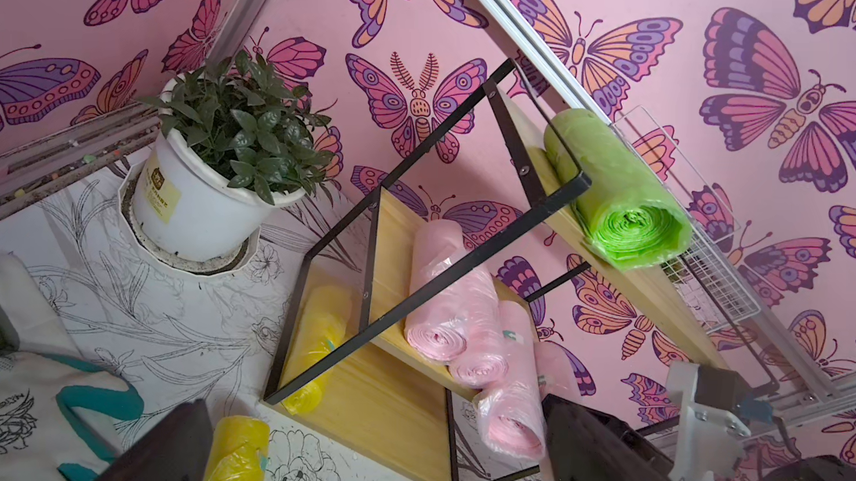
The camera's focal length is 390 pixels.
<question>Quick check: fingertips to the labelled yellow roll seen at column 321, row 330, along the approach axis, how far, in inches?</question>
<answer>10.7 in</answer>
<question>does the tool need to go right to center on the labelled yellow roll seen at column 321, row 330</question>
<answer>no</answer>
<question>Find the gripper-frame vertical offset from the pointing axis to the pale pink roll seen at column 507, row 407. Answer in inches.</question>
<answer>8.1 in down</answer>
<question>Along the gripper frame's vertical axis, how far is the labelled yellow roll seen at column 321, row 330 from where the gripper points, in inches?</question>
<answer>8.9 in down</answer>
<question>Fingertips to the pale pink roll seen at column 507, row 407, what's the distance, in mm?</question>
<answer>281 mm</answer>
